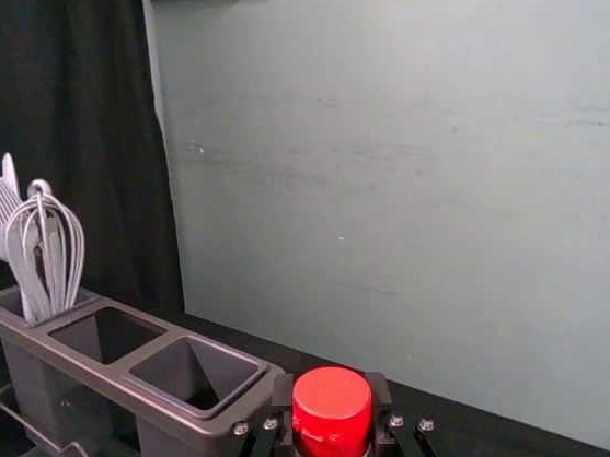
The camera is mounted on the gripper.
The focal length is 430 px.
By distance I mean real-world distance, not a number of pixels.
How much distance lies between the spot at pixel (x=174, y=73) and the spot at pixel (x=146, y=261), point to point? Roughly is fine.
about 41 centimeters
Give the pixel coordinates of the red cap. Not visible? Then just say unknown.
(x=332, y=417)
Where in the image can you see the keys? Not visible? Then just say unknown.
unknown
